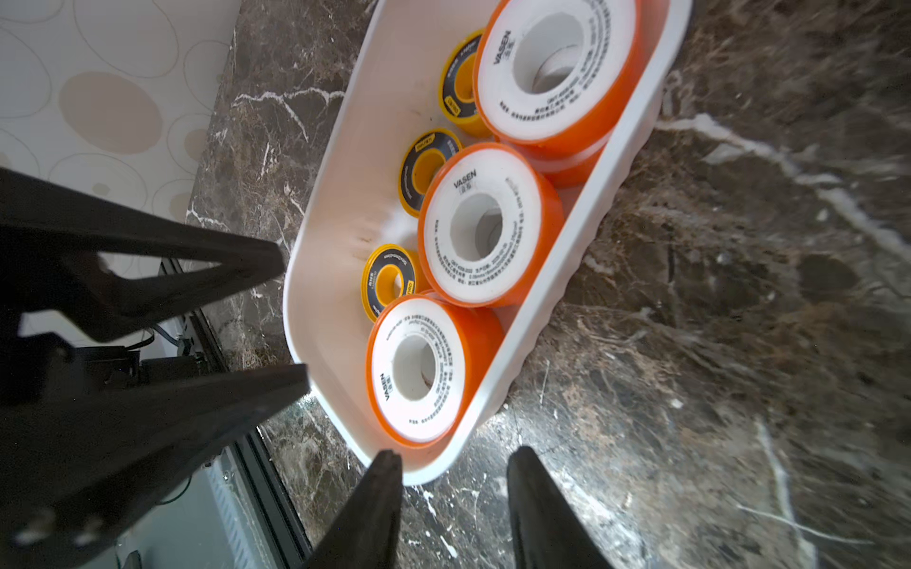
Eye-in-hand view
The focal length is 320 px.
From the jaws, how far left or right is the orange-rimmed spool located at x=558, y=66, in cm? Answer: Maybe 5 centimetres right.
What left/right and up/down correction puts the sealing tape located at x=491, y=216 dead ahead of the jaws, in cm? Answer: The move is 2 centimetres right and 5 centimetres up.
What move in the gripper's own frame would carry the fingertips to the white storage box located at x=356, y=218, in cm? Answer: The white storage box located at x=356, y=218 is 7 centimetres left, 2 centimetres up and 16 centimetres forward.
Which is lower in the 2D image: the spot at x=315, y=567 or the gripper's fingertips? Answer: The spot at x=315, y=567 is lower in the 2D image.
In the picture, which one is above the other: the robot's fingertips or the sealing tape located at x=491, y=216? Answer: The sealing tape located at x=491, y=216 appears above the robot's fingertips in the picture.
